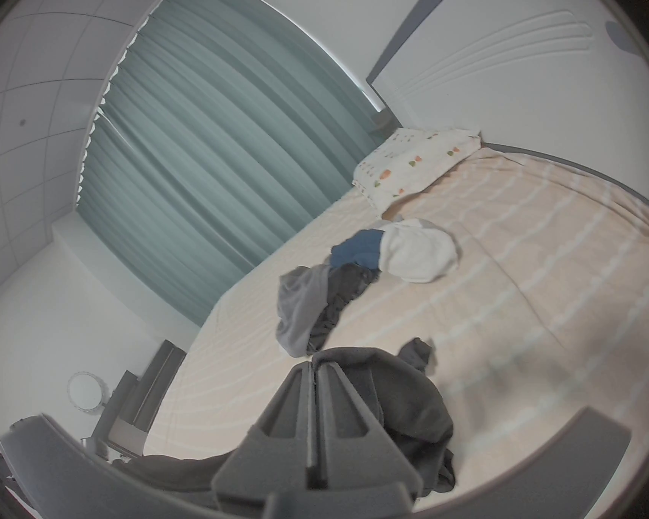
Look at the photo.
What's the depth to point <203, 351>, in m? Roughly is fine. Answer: Approximately 0.98 meters
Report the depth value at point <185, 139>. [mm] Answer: Approximately 1236 millimeters
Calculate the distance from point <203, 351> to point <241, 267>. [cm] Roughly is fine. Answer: Approximately 107 centimeters
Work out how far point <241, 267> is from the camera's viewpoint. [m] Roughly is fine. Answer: Approximately 1.93 meters
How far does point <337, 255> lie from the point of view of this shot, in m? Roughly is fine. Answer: Approximately 0.51 meters
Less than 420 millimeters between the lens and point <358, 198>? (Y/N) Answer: N
